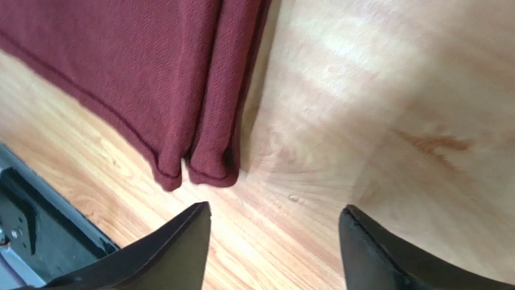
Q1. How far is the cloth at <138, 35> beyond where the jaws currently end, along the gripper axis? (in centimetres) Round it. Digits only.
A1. 8

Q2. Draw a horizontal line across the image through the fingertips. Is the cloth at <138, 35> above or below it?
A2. above

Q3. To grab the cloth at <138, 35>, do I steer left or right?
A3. left

